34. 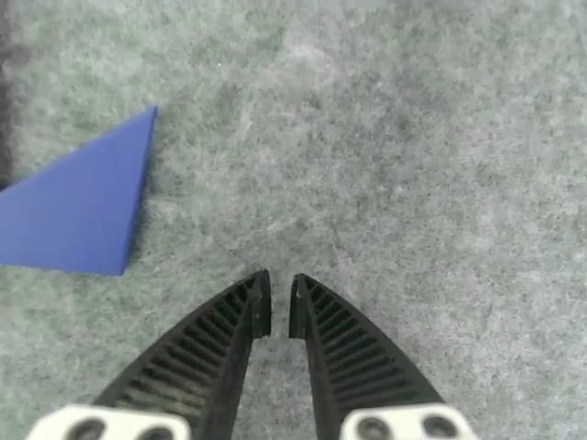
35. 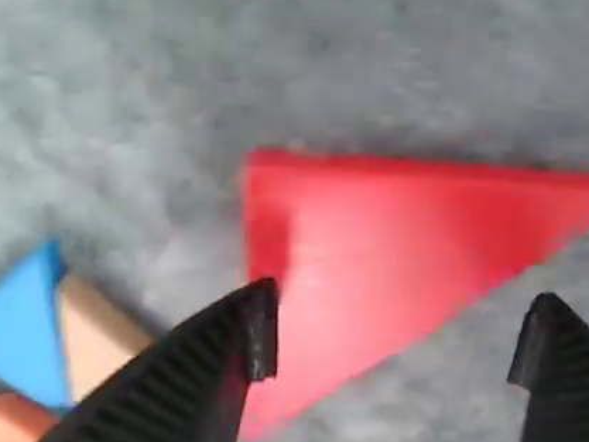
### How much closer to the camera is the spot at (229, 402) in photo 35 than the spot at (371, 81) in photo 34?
3.2 cm

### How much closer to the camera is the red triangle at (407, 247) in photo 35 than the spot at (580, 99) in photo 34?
2.8 cm

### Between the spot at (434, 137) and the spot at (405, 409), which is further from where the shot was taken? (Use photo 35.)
the spot at (405, 409)

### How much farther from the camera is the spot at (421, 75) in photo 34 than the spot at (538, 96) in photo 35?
2.5 cm

